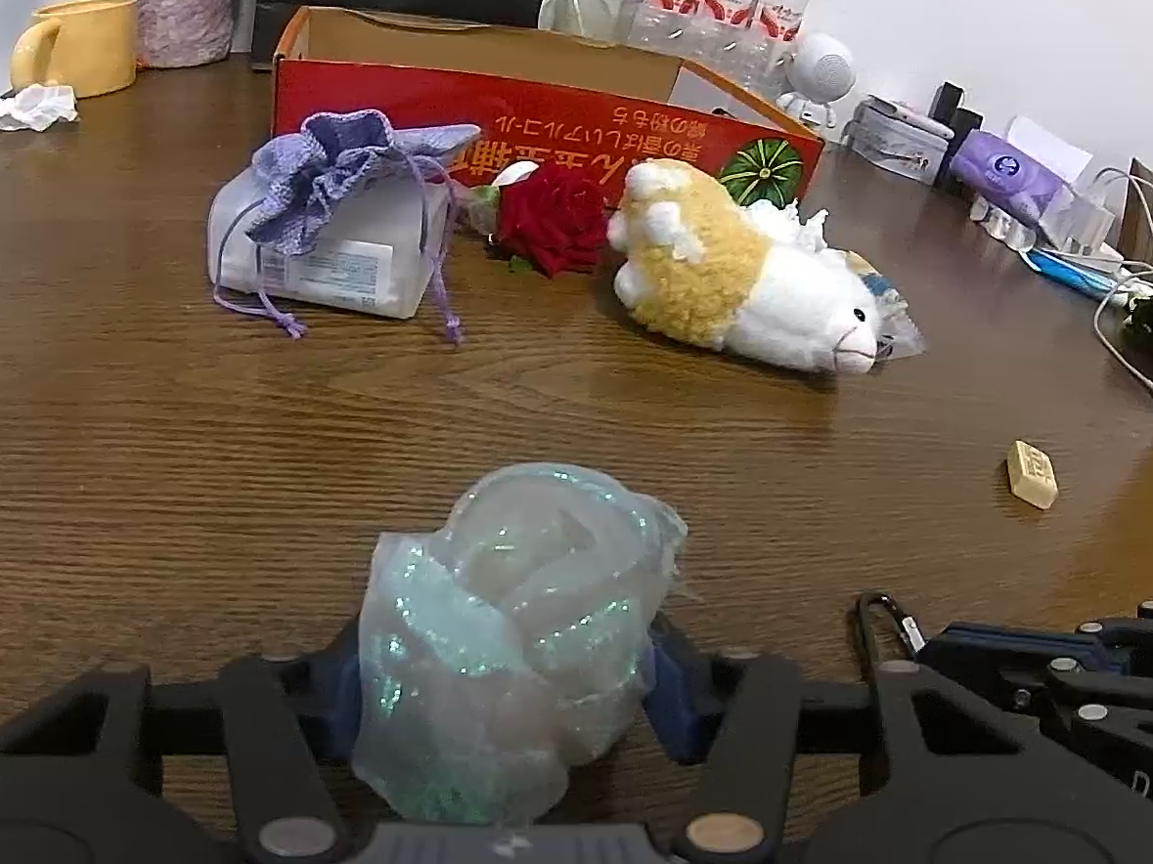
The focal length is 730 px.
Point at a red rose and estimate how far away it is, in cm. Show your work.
Location: (553, 214)
Edge pixels: (499, 214), (605, 224)
Apparent span = √((605 - 499)² + (224 - 214)²) = 106 px
Actual span ≈ 5.0 cm
Depth = focal length · actual span / apparent span = 730 · 5.0 / 106 = 34.4 cm
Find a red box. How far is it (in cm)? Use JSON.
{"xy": [547, 95], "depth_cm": 35.9}
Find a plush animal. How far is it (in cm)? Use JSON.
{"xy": [753, 280], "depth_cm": 27.7}
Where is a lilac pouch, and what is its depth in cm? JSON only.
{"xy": [987, 161], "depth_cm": 65.2}
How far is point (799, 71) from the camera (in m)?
0.71
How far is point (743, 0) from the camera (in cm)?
65.0
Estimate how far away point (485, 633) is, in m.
0.11
